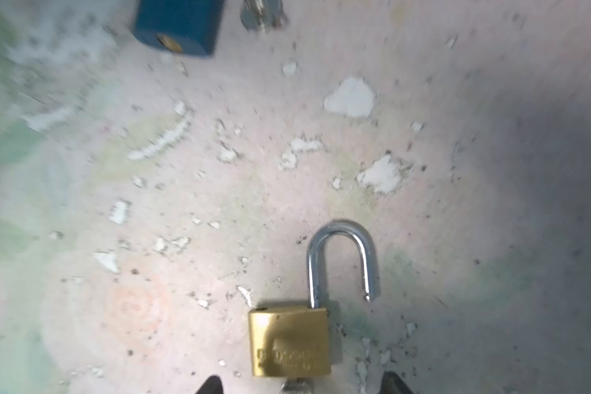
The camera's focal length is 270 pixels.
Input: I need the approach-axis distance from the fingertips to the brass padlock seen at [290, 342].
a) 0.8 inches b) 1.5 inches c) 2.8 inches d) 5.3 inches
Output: a
